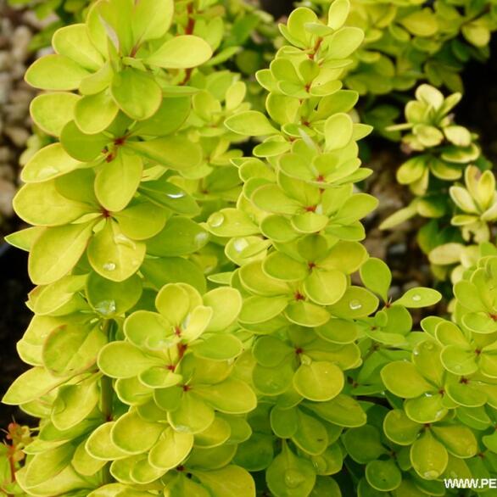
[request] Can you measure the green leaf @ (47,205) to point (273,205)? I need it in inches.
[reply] 2
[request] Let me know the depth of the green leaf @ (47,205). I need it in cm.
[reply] 28
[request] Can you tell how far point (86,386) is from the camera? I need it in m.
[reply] 0.29
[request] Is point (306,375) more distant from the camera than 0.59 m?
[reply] no
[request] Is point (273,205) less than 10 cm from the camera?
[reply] no
